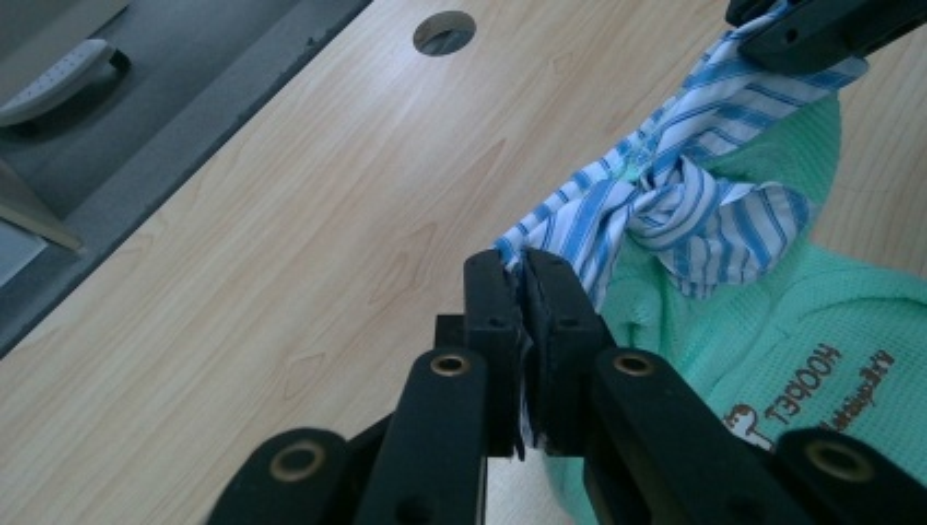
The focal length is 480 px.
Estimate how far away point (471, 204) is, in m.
0.29
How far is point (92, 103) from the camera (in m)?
1.35
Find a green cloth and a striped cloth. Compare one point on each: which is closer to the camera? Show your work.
Green cloth: pixel (796, 353), depth ≈ 21.0 cm
Striped cloth: pixel (720, 226), depth ≈ 11.2 cm
Comparison: 11.2 < 21.0
Closer to the camera: striped cloth
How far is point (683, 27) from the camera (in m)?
0.31
